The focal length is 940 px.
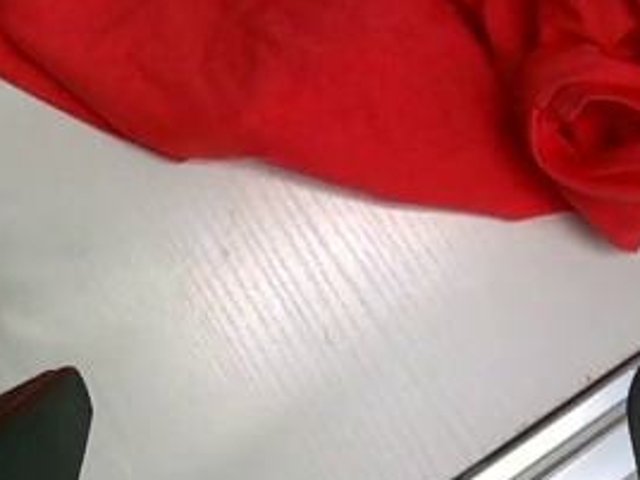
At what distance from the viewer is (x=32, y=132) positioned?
37.4cm

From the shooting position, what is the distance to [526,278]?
407 mm

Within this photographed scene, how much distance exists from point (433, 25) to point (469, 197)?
73 mm

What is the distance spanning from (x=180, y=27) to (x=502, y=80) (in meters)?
0.136

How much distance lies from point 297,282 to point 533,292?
0.105 metres

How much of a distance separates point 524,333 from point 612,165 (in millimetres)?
81

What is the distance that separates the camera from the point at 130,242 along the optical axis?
37.6 cm

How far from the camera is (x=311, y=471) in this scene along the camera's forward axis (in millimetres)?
377

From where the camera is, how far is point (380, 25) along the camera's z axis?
15.17 inches

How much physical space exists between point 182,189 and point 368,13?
0.104m

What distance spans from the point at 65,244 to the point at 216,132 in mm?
73

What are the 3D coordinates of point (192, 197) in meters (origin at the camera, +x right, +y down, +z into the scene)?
(-0.051, -0.017, 0.383)

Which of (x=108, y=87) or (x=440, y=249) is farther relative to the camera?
(x=440, y=249)

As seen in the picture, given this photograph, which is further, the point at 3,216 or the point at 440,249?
the point at 440,249

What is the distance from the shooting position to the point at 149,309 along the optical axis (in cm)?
37.4

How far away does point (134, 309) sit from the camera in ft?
1.222

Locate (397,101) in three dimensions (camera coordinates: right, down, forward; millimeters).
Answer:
(32, -57, 388)

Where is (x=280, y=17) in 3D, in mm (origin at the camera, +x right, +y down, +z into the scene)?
(-15, -89, 380)

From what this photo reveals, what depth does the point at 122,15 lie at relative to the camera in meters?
0.380

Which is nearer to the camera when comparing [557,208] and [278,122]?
[278,122]

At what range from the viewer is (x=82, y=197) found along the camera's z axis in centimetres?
37.4
